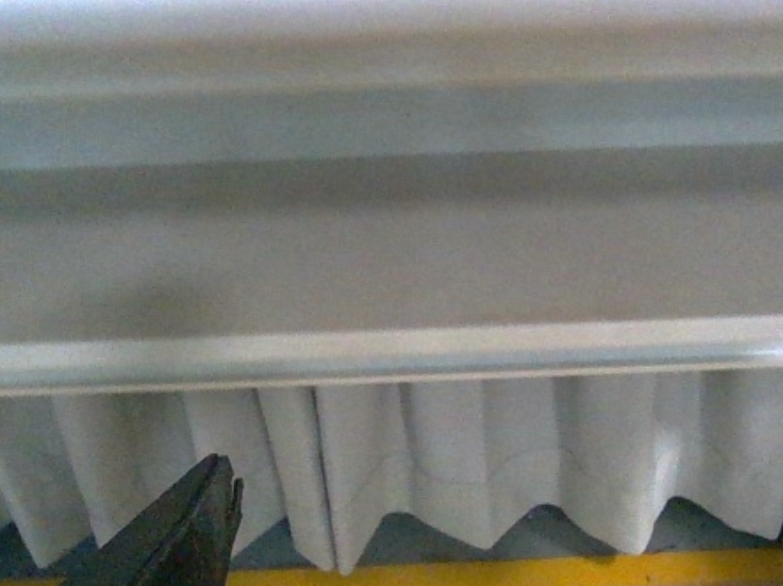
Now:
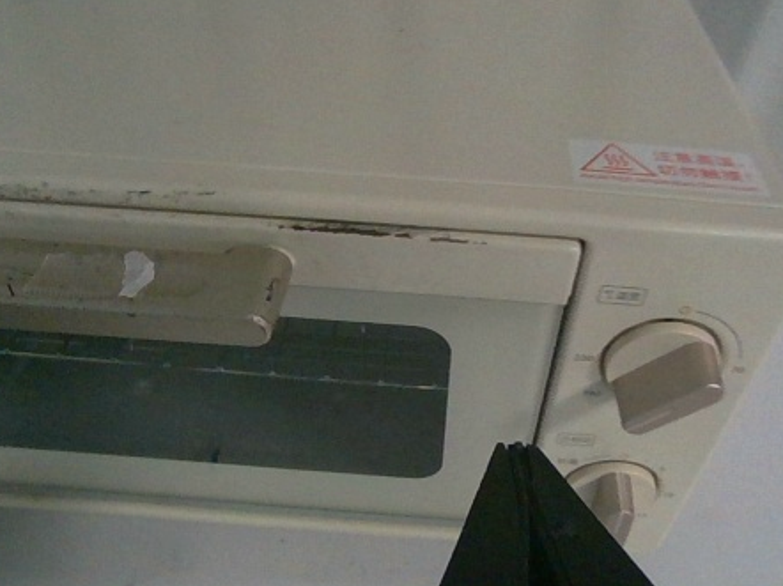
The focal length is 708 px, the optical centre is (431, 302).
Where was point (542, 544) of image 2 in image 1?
on the gripper
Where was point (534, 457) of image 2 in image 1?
on the gripper
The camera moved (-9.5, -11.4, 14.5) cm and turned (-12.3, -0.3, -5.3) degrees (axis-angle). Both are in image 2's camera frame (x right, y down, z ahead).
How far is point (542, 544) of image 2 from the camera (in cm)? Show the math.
In image 1: it moves with the camera, so can't triangulate
Depth by eye: about 7.8 cm
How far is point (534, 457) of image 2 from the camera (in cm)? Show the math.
In image 1: it moves with the camera, so can't triangulate
Depth by eye: about 9.4 cm
